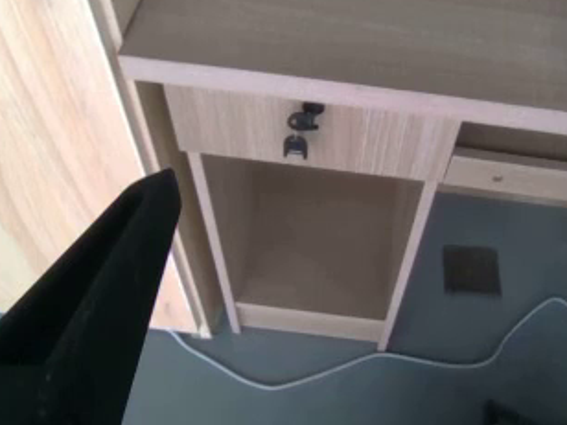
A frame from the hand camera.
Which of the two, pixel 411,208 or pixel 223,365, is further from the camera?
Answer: pixel 223,365
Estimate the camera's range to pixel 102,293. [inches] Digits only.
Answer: 3.9
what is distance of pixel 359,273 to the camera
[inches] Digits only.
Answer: 40.1
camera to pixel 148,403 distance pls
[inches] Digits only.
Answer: 41.1
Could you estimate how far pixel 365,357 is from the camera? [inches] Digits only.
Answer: 41.9
